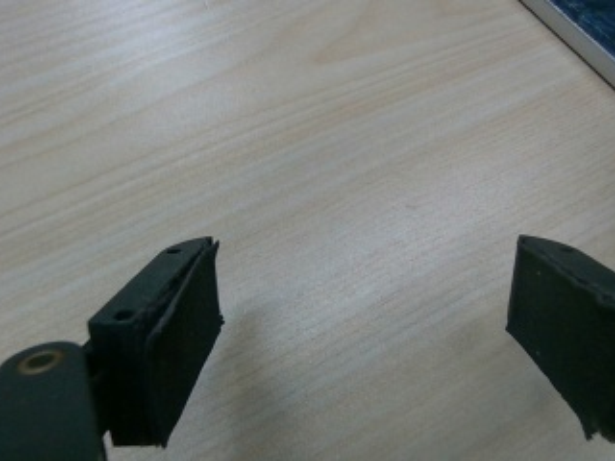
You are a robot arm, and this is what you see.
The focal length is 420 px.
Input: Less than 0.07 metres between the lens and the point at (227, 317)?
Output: no
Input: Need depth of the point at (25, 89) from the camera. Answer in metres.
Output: Roughly 0.160 metres.
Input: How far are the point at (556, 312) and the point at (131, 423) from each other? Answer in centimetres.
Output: I'd say 7.6 centimetres.
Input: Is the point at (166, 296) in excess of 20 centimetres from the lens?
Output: no
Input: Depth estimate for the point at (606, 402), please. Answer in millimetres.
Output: About 64 millimetres from the camera.
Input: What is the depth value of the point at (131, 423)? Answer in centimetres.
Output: Somewhere near 6.6 centimetres.
